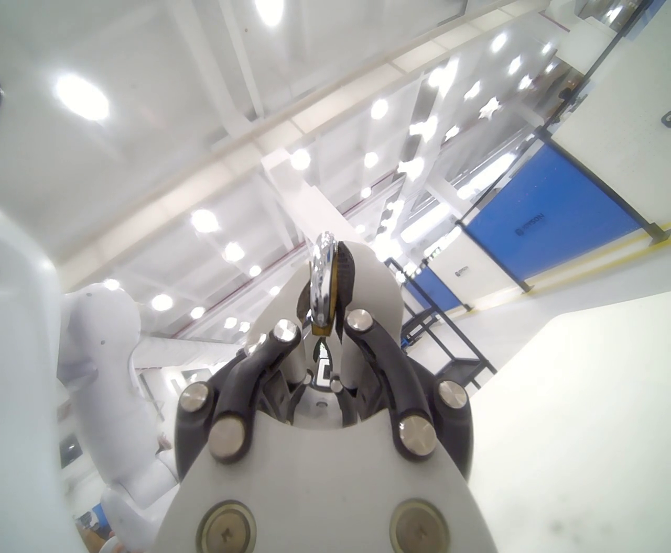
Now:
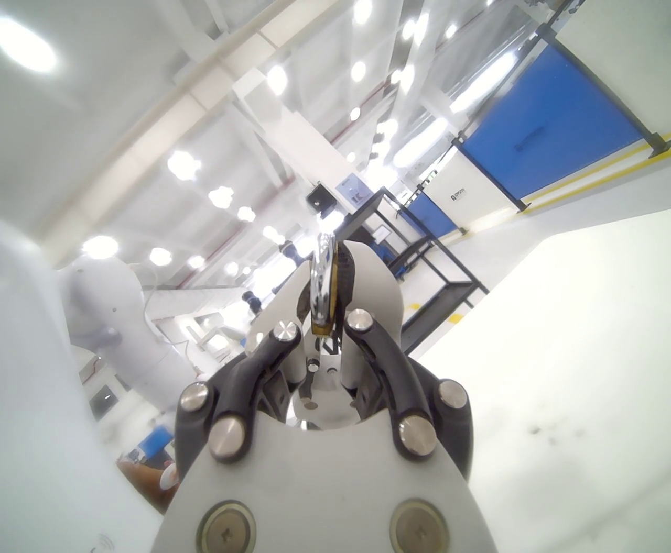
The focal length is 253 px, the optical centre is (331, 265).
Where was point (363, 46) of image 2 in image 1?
[377, 139]
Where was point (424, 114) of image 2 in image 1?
[429, 198]
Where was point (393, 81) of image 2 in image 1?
[400, 171]
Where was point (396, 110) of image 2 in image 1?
[404, 193]
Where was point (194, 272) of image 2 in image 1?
[192, 322]
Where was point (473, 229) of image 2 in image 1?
[478, 306]
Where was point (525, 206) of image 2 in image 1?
[529, 288]
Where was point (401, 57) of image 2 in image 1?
[410, 151]
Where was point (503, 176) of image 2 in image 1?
[506, 257]
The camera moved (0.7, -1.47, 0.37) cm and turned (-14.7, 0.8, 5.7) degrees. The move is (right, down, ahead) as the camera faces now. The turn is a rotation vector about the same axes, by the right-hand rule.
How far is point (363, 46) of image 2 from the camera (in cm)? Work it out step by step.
In image 1: (377, 139)
Lens distortion: too large to triangulate
Depth ≈ 386.1 cm
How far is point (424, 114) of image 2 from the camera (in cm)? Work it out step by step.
In image 1: (429, 198)
Lens distortion: small
Without the rotation = (429, 198) rotated by (14.7, -0.8, -5.7) degrees = (425, 112)
Parallax in y = 112 - 114 = -2 px, too small to triangulate
Depth ≈ 539.5 cm
